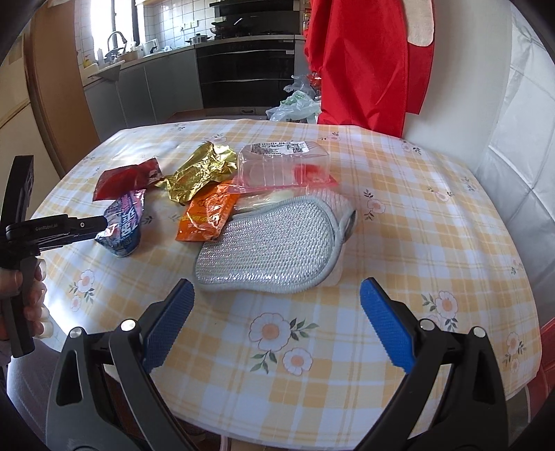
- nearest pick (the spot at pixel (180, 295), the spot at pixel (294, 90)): The spot at pixel (180, 295).
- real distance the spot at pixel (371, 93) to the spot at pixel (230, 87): 1.695 m.
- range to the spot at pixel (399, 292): 0.202 m.
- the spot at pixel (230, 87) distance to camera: 1.644 m.
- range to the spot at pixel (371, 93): 0.390 m.
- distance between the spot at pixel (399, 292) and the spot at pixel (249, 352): 0.169 m.
